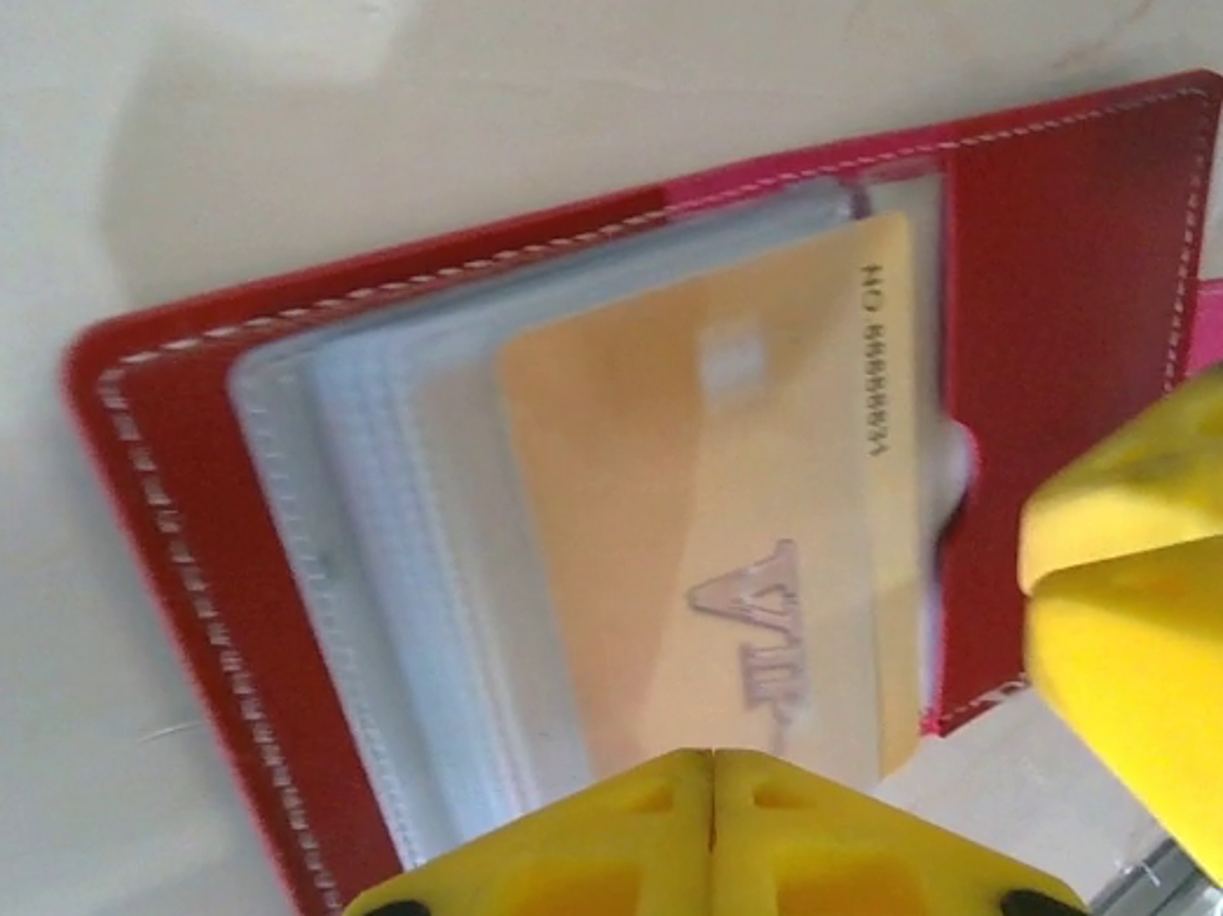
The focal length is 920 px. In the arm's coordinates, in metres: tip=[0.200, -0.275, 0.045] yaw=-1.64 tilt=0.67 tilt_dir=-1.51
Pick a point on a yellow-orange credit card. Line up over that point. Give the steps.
Yellow-orange credit card: at (722, 528)
Spot straight below the gripper: (628, 723)
Error right in the image ≈ 0.014 m
Error up in the image ≈ 0.021 m
Image right, in the arm's axes = (cos(yaw), sin(yaw)) = (cos(-1.64), sin(-1.64)) = (-0.069, -0.998)
Image up, in the arm's axes = (-sin(yaw), cos(yaw)) = (0.998, -0.069)
Move = error right * image right + error up * image up = 0.014 * (-0.069, -0.998) + 0.021 * (0.998, -0.069) = (0.020, -0.015) m
Goal = tip + move = (0.200, -0.275) + (0.020, -0.015) = (0.220, -0.290) m
Distance to move = sqrt(0.020^2 + (-0.015)^2) = 0.025 m
Lined up already (within 0.02 m)? 0.025 >= 0.02, so no
